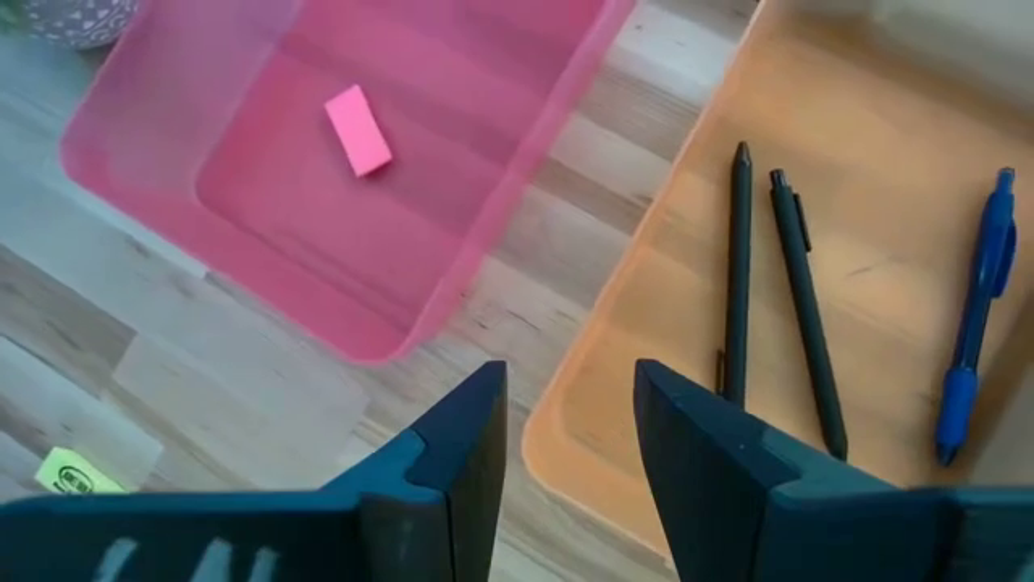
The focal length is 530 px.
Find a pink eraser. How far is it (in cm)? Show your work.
Position in the image: (361, 136)
Edges: (339, 139), (376, 122)
Apparent size = √((376 - 339)² + (139 - 122)²) = 41 px
Real size ≈ 2.2 cm
Depth = focal length · real size / apparent size = 530 · 2.2 / 41 = 28.4 cm
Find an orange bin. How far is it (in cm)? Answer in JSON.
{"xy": [892, 139], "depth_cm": 26.2}
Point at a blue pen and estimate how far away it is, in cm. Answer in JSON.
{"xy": [996, 241], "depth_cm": 24.4}
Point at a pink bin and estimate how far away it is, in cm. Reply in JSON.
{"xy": [202, 144], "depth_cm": 29.9}
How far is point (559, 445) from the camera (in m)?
0.27
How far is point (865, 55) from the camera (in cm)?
26.2
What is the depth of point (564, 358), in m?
0.27
